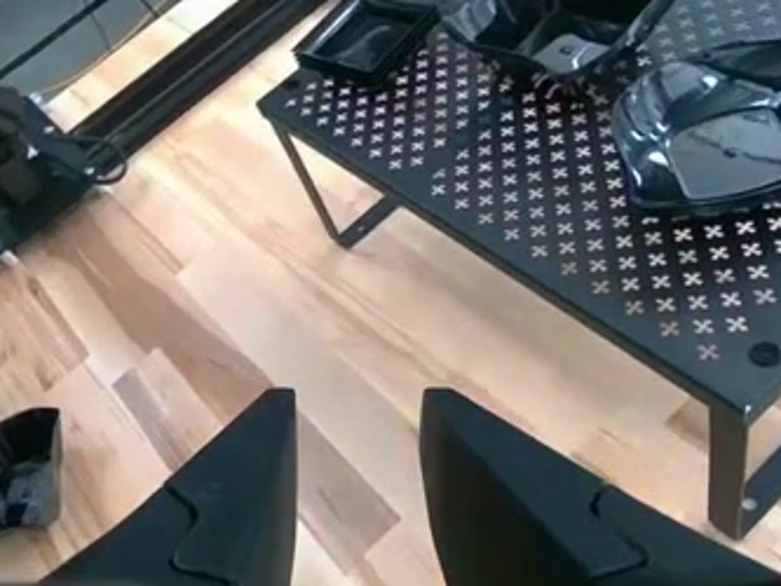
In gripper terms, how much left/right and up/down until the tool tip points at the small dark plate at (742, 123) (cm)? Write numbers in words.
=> Sixteen centimetres right / one centimetre up.
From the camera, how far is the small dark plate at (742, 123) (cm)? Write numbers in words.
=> Twenty-nine centimetres.
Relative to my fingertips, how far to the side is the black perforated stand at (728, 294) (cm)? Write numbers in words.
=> Fifteen centimetres right.
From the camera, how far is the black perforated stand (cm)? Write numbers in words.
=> Twenty-nine centimetres.
